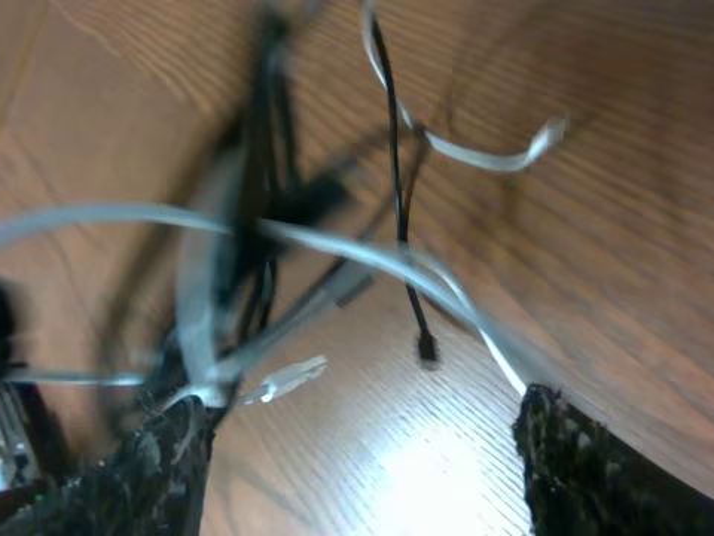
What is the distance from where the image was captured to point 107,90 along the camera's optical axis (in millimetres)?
554

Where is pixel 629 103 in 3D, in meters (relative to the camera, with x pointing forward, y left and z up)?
(0.238, -0.135, 0.081)

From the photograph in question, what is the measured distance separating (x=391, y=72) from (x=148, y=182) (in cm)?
28.4

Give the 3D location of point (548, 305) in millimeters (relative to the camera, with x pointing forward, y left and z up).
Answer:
(248, -98, -19)

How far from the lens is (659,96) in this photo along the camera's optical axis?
9.09 inches

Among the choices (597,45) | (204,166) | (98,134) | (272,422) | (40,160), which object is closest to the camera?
(597,45)

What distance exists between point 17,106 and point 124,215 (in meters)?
0.397

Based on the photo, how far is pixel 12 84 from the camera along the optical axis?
734 mm

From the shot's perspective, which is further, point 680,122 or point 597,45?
point 597,45

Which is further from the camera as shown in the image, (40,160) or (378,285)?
(40,160)

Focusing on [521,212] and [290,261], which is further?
[290,261]

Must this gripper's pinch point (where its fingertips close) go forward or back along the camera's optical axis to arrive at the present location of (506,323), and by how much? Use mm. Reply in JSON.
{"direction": "forward", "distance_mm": 164}

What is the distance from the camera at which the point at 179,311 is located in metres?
0.425

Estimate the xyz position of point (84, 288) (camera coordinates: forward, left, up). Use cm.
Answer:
(52.9, 30.3, -2.2)

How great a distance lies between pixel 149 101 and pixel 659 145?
465 mm

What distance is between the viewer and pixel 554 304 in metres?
0.247

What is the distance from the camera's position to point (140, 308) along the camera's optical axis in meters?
0.461

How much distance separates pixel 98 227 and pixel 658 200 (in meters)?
0.521

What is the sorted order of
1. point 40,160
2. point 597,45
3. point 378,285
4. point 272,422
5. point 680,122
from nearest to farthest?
point 680,122 < point 597,45 < point 378,285 < point 272,422 < point 40,160

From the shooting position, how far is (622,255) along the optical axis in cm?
23.2

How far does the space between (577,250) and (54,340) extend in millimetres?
568

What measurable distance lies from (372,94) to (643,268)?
0.201m

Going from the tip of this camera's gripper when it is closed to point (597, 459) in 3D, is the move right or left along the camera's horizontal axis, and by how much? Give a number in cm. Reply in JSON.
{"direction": "right", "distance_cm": 3.5}

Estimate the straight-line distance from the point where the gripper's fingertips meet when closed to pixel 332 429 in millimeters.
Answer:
232

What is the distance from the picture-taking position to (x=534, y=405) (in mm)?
90

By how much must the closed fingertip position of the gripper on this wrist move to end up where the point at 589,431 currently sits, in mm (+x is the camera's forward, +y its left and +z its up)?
(-19, -38, 9)

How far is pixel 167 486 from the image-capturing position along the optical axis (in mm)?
79
